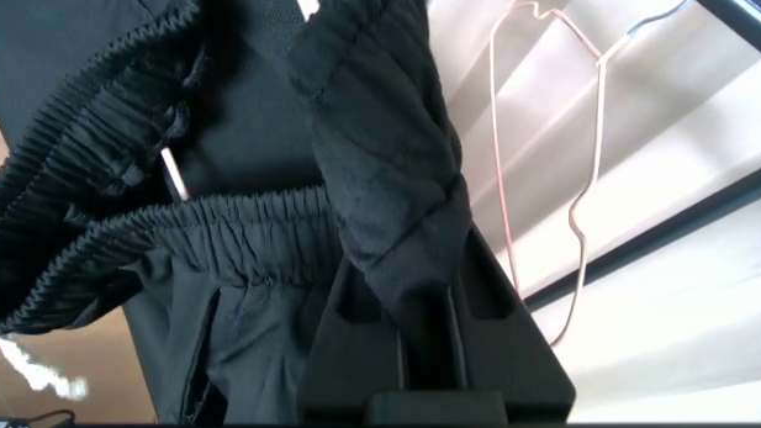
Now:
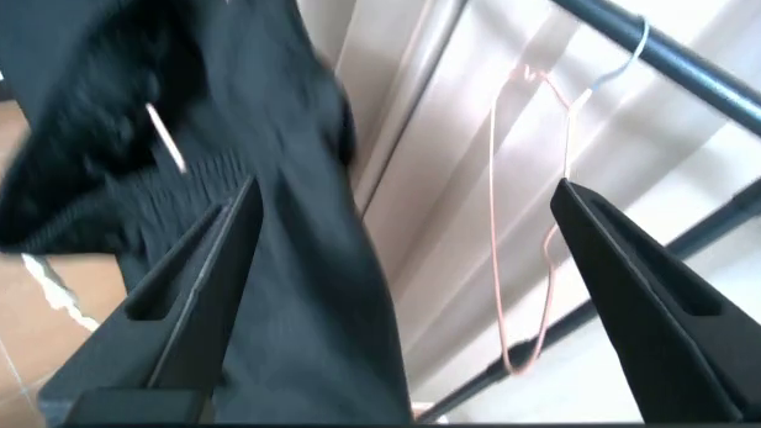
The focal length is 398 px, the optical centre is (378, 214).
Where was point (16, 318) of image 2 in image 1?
out of view
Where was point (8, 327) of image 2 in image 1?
out of view
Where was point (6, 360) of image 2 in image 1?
out of view
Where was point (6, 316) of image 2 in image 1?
out of view
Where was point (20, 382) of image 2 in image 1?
out of view
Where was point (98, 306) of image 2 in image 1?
hidden
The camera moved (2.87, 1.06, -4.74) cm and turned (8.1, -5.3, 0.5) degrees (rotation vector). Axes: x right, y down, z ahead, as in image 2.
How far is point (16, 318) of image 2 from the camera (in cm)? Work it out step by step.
Same point in image 1: out of view, so can't triangulate
Depth by eye ≈ 107.9 cm
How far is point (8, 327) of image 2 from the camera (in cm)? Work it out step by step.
Same point in image 1: out of view, so can't triangulate
Depth by eye ≈ 105.9 cm
